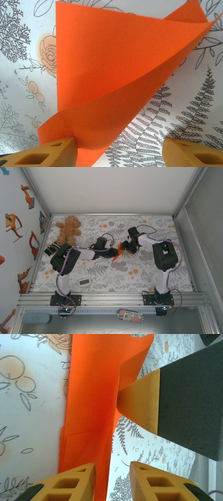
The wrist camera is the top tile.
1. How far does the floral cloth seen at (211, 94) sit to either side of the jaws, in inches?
Right 1.7 inches
